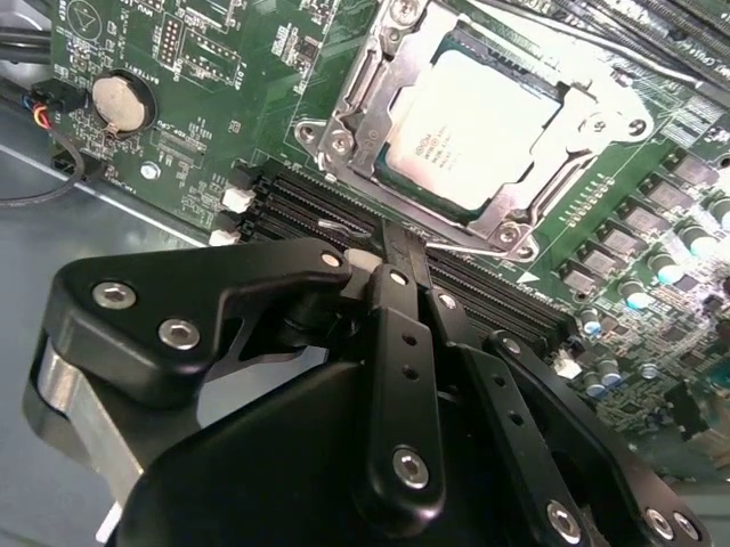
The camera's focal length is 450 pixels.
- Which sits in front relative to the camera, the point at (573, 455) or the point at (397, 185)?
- the point at (573, 455)
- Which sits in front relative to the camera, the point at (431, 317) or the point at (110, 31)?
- the point at (431, 317)
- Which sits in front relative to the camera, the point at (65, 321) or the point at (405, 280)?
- the point at (65, 321)
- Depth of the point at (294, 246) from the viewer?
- 4.4 inches
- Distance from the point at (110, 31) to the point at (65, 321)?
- 5.3 inches
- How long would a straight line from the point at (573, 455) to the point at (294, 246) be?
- 3.2 inches
